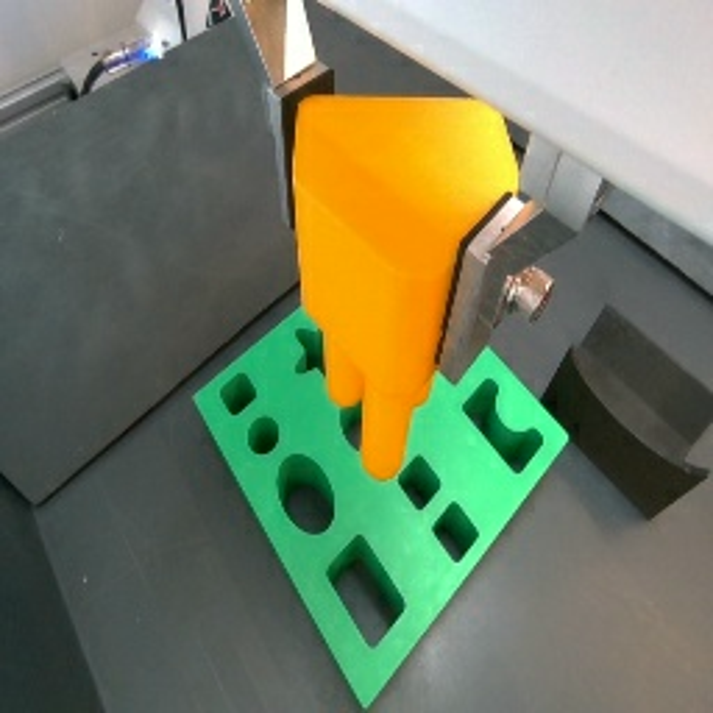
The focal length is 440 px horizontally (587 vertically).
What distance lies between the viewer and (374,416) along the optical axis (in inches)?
6.43

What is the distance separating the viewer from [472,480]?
345 mm

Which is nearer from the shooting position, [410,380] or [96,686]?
[410,380]

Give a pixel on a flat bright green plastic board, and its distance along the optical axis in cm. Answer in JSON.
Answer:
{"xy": [377, 516], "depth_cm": 33.3}

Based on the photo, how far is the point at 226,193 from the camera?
43.5cm

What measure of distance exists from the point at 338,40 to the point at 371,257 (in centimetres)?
41.9

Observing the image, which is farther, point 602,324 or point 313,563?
point 602,324

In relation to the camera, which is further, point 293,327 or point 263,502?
point 293,327

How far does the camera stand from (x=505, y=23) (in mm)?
65

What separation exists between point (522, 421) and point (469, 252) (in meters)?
0.289

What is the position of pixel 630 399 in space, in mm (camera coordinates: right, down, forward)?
(277, 30, 424)

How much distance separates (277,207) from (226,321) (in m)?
0.105

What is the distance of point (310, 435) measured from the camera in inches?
14.22

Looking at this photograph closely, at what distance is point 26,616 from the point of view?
0.992ft

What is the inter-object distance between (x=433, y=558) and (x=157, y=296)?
0.984 feet

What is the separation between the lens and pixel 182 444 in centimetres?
41.1

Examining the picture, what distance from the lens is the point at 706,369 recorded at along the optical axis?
45.0 cm

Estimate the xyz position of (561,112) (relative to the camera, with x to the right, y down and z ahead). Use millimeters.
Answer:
(32, -28, 65)
